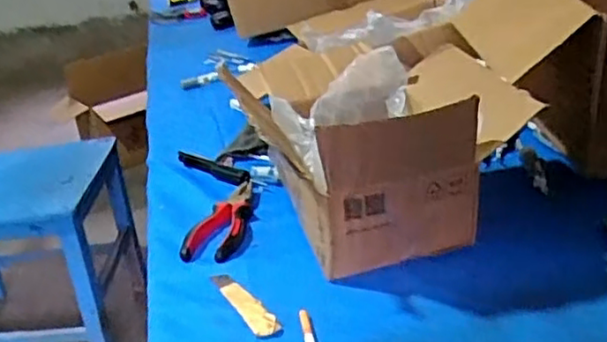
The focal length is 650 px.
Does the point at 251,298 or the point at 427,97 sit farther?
the point at 427,97

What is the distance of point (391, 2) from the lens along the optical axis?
3.632 feet

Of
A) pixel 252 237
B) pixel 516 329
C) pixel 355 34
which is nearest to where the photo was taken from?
pixel 516 329

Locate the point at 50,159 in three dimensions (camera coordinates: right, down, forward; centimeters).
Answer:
(-60.1, -2.8, 154.2)

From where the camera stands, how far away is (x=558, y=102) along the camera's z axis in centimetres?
70.6

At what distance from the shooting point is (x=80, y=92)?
2.42 metres

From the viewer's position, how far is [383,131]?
52.6cm

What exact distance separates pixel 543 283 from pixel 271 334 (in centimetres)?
24.2

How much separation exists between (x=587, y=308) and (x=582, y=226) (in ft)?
0.42

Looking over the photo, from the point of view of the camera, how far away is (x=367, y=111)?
2.433 feet

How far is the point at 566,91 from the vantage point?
69.1cm

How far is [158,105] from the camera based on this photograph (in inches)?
47.30

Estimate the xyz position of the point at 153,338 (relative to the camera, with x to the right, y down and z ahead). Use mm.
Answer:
(-131, 146, 567)

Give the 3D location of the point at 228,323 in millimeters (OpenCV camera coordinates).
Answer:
(-66, 136, 577)

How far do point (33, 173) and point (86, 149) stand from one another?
137 millimetres

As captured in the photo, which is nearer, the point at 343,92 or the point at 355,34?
the point at 343,92

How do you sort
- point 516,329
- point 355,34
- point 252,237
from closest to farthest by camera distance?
point 516,329
point 252,237
point 355,34

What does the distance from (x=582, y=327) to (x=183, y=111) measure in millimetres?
788

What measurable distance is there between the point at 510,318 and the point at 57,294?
1477 millimetres

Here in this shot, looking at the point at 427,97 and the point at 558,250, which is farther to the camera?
the point at 427,97

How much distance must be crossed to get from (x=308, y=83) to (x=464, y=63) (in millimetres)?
176

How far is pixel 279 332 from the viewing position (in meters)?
0.55

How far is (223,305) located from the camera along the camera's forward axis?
23.56 inches
